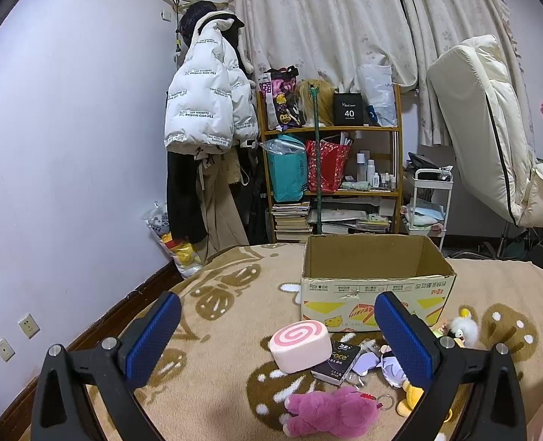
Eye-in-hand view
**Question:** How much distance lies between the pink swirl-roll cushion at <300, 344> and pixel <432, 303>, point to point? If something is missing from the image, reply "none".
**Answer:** 8.5 in.

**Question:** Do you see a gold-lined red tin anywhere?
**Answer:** Nope.

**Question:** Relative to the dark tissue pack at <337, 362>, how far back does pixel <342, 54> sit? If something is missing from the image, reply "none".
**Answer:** 26.6 in.

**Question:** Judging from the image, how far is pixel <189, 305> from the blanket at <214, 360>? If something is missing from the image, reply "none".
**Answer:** 6.7 in.

